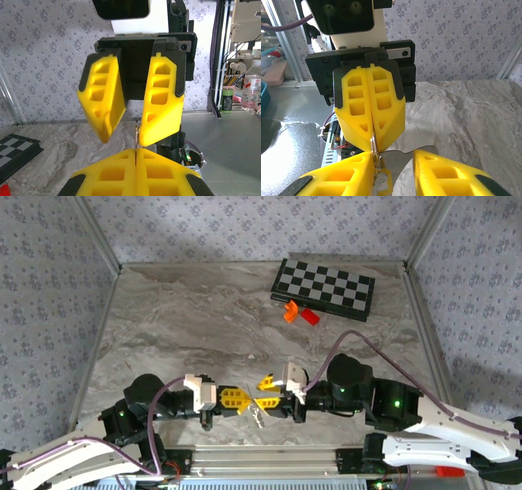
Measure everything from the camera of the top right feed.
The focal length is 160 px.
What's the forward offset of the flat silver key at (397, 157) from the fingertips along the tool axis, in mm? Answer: 17 mm
